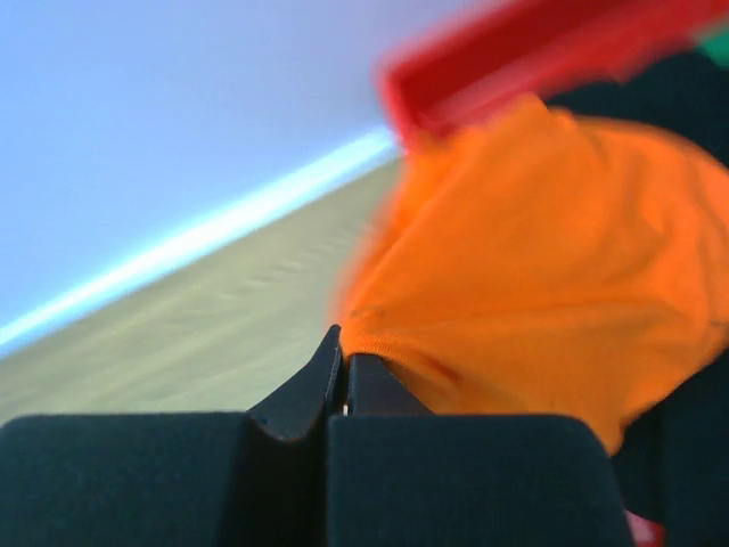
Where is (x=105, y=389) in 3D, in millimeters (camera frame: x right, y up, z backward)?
(-326, -141, -550)

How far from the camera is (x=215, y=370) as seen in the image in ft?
1.596

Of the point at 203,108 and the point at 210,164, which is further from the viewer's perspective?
the point at 210,164

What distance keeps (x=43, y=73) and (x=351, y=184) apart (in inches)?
10.62

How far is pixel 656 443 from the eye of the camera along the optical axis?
26.5cm

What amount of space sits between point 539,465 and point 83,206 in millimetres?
517

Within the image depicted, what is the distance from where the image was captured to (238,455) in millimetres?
38

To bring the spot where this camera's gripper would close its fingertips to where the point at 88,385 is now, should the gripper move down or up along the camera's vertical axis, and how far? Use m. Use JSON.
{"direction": "down", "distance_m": 0.120}

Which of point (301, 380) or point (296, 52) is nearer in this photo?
point (301, 380)

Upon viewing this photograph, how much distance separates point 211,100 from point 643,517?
441mm

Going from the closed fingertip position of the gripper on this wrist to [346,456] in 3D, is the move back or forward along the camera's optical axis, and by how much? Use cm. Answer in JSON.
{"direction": "back", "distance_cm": 11.6}

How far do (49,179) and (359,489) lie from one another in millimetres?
480

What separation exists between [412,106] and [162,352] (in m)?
0.393

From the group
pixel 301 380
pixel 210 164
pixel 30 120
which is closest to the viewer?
pixel 301 380

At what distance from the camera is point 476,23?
0.357m

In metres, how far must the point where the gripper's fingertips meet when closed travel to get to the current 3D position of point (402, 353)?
0.027

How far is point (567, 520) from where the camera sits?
29 mm

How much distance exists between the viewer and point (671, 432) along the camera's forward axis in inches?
10.09

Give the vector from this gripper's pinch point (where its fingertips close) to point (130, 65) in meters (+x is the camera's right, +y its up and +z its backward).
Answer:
(-0.166, 0.172, -0.171)

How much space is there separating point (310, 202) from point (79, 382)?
1.277 ft

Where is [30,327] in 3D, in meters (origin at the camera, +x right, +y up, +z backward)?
(-0.489, -0.075, -0.640)

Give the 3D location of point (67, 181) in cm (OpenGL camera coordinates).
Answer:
(-27.7, 8.7, -40.9)

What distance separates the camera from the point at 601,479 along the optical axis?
3.1cm

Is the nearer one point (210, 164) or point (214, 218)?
point (210, 164)

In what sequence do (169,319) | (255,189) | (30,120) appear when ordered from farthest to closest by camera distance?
(169,319), (255,189), (30,120)

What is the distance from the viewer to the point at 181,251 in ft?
1.804

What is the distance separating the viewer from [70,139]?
0.367m
